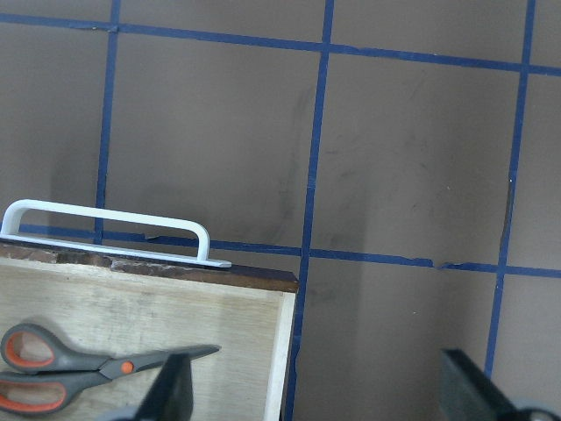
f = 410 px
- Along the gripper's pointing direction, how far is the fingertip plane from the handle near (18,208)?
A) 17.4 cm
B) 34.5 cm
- A
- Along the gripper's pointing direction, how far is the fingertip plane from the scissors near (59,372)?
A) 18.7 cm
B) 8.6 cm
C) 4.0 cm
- A
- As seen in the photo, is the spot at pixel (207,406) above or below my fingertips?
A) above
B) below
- B
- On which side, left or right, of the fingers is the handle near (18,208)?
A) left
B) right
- A
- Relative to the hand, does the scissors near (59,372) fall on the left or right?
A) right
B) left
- B
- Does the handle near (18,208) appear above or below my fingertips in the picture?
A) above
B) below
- A
